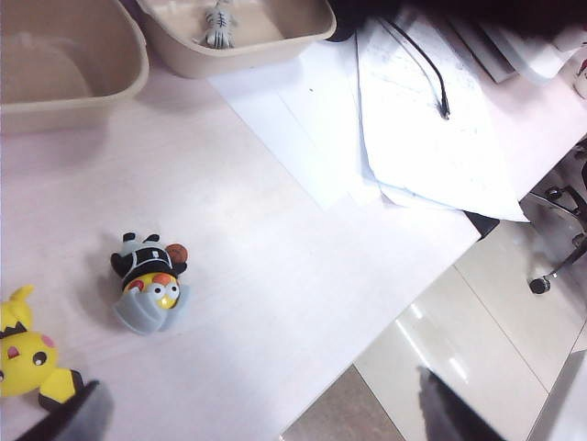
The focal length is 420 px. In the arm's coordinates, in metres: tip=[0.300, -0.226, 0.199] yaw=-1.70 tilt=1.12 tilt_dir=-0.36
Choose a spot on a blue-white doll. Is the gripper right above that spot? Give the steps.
Blue-white doll: pixel (151, 285)
Going straight down, the gripper lands: below the picture
Gap right in the picture ≈ -0.019 m
Gap up in the picture ≈ 0.073 m
Picture right, in the arm's axes = (cos(yaw), sin(yaw)) = (cos(-1.70), sin(-1.70)) = (-0.129, -0.992)
Picture up, in the arm's axes = (-sin(yaw), cos(yaw)) = (0.992, -0.129)
Move = gap right × picture right + gap up × picture up = -0.019 × (-0.129, -0.992) + 0.073 × (0.992, -0.129) = (0.075, 0.009) m
New position = tip + move = (0.300, -0.226) + (0.075, 0.009) = (0.375, -0.217) m
Length of the move = √(0.075² + 0.009²) = 0.076 m
Lined up (within 0.02 m)? 0.076 ≥ 0.02, so no
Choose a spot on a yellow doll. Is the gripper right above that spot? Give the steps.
Yellow doll: pixel (27, 355)
Going straight down, the gripper lands: below the picture
Gap right in the picture ≈ -0.065 m
Gap up in the picture ≈ 0.031 m
Picture right, in the arm's axes = (cos(yaw), sin(yaw)) = (cos(-1.70), sin(-1.70)) = (-0.129, -0.992)
Picture up, in the arm's axes = (-sin(yaw), cos(yaw)) = (0.992, -0.129)
Move = gap right × picture right + gap up × picture up = -0.065 × (-0.129, -0.992) + 0.031 × (0.992, -0.129) = (0.039, 0.060) m
New position = tip + move = (0.300, -0.226) + (0.039, 0.060) = (0.339, -0.166) m
Length of the move = √(0.039² + 0.060²) = 0.072 m
Lined up (within 0.02 m)? 0.072 ≥ 0.02, so no
